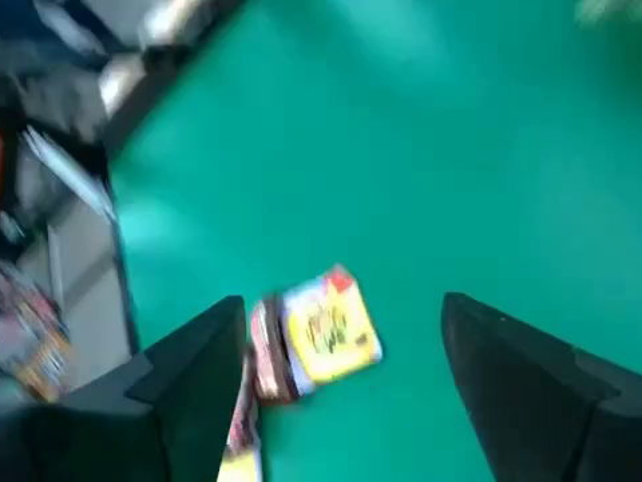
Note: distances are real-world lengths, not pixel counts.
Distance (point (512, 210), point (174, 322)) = 35.6 cm
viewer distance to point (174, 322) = 47.2 cm
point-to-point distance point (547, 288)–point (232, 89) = 41.2 cm
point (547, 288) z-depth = 27.3 cm
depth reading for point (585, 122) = 28.5 cm
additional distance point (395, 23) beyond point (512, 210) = 10.2 cm
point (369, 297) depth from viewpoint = 34.1 cm
